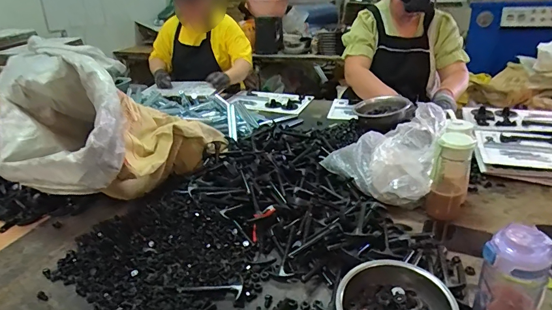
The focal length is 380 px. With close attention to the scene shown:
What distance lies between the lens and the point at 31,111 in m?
0.90

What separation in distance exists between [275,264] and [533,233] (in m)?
0.44

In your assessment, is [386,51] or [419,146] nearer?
[419,146]

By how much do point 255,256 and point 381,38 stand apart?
1179 millimetres

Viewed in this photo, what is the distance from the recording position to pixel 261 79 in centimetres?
288.3

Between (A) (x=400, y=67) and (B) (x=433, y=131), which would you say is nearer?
(B) (x=433, y=131)

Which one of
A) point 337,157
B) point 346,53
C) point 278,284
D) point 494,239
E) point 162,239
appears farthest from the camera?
point 346,53

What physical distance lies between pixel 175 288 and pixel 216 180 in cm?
33.5

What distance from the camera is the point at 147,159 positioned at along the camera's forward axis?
926 mm

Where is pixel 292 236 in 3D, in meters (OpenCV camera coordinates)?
(0.035, 0.171, 0.790)

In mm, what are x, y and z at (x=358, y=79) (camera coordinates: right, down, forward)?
(358, -330, 1633)

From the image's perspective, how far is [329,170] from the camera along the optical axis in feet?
3.27

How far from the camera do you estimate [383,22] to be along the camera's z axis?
1.63 metres

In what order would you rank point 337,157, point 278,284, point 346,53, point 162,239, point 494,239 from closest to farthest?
point 494,239 → point 278,284 → point 162,239 → point 337,157 → point 346,53

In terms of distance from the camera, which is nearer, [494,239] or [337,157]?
[494,239]

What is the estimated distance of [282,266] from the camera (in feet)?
2.40

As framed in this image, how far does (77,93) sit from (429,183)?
80.4 cm

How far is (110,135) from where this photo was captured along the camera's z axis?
2.425 ft

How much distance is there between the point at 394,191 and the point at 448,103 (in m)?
0.67

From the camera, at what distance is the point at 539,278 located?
19.07 inches

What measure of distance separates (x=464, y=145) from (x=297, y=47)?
219.2cm

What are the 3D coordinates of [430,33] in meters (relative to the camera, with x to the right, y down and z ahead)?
(0.647, -0.510, 1.577)

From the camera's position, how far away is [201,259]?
29.67 inches
